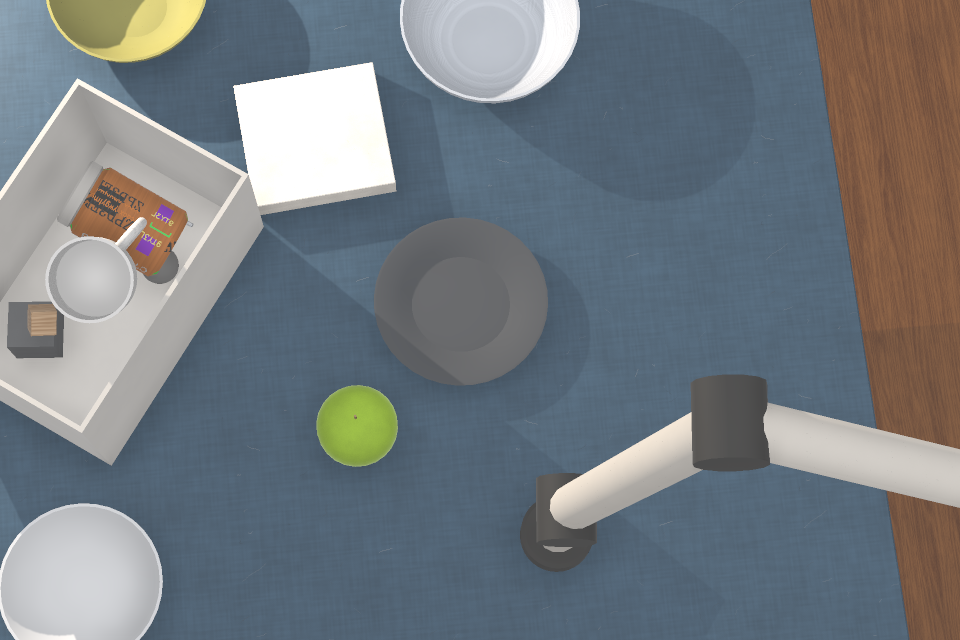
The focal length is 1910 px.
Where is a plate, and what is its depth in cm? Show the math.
Pixel: (460, 301)
Opposite edges: (374, 302), (547, 302)
Size in pixels = 547 − 374 = 173 px
Physical size ≈ 18.2 cm
Depth = focal length × physical size ÷ size in pixels = 1910 × 18.2 ÷ 173 = 200.9 cm
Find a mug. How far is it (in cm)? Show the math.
Pixel: (93, 276)
Opposite edges: (90, 236), (115, 314)
Size in pixels = √((115 − 90)² + (314 − 236)²) = 82 px
Physical size ≈ 8.2 cm
Depth = focal length × physical size ÷ size in pixels = 1910 × 8.2 ÷ 82 = 191.0 cm
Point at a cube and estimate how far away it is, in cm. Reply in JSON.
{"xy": [30, 343], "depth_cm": 195.3}
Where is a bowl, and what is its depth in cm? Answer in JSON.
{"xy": [80, 577], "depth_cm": 193.9}
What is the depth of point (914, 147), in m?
2.730
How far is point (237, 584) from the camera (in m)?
1.945
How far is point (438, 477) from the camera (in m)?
1.978
